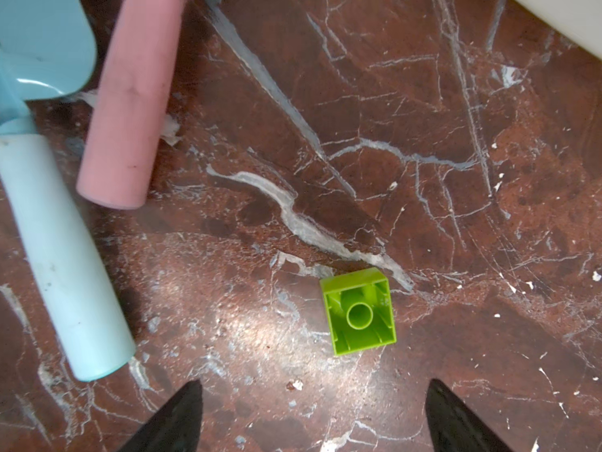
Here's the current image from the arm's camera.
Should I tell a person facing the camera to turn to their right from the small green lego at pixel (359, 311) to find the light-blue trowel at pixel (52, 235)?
Yes.
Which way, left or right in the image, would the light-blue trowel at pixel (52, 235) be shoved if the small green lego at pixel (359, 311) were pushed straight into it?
Left.
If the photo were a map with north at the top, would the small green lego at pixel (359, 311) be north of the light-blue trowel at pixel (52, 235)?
No.
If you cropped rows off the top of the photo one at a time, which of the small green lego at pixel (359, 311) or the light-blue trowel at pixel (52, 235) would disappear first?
The light-blue trowel.
